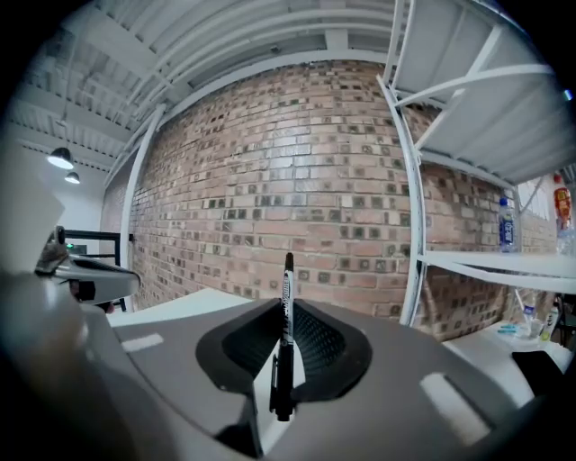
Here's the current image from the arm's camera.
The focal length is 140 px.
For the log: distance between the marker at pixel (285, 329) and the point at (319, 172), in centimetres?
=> ~56.9 cm
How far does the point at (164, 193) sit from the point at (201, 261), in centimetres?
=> ~70.0 cm
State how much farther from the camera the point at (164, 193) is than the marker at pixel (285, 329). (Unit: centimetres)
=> ~73.2 cm
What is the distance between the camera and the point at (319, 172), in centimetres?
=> ~54.5 cm
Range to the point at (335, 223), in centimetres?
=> ~51.3 cm
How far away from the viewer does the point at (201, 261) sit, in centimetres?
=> ~66.4 cm
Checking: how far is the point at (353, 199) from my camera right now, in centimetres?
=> ~50.3 cm
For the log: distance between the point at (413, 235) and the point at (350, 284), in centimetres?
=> ~30.1 cm
